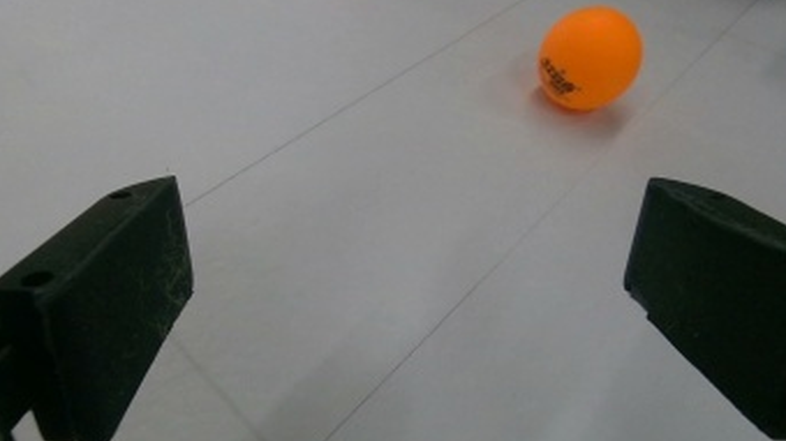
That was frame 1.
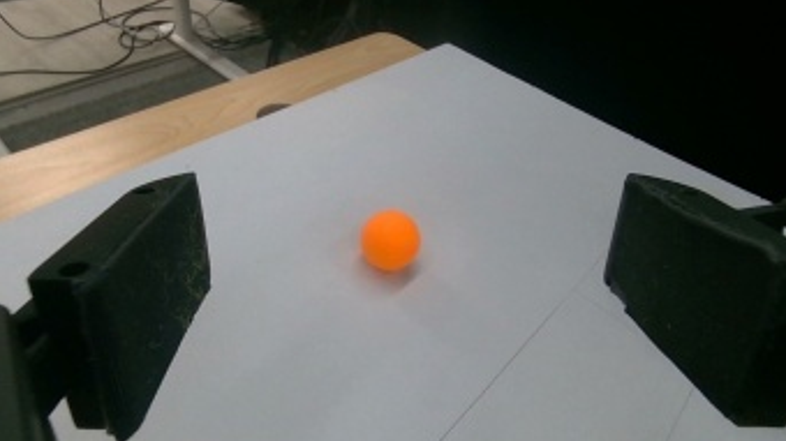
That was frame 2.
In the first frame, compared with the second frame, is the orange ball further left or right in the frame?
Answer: Right
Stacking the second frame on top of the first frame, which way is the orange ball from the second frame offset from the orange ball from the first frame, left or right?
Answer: Left
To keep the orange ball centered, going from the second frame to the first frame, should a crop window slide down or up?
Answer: Up
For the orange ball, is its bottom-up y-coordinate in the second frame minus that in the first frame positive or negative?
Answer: Negative
